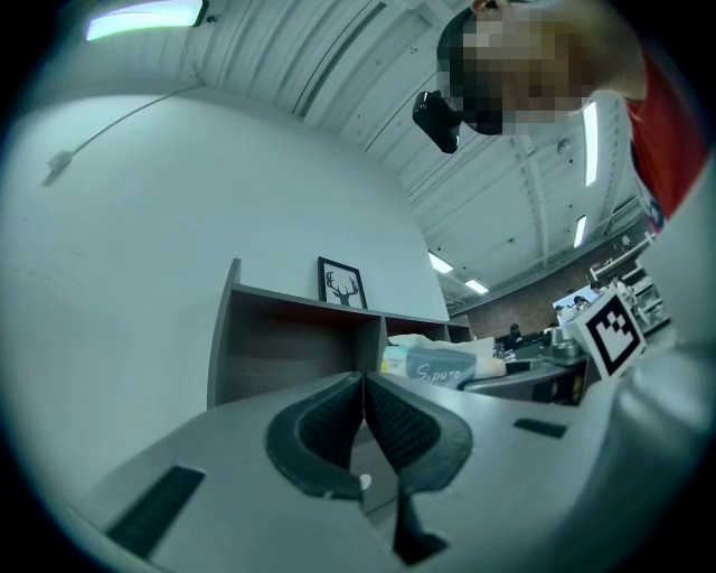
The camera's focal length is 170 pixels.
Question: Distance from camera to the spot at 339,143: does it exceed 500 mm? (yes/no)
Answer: Yes.

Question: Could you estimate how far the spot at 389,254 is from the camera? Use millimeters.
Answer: It's about 776 mm away.

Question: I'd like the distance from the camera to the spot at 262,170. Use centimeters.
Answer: Roughly 53.2 cm.

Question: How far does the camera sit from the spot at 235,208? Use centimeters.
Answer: Looks like 41.1 cm.

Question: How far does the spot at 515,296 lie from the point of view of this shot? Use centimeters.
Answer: It's about 364.9 cm away.

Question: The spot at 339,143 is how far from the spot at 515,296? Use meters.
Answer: It's about 5.291 m.

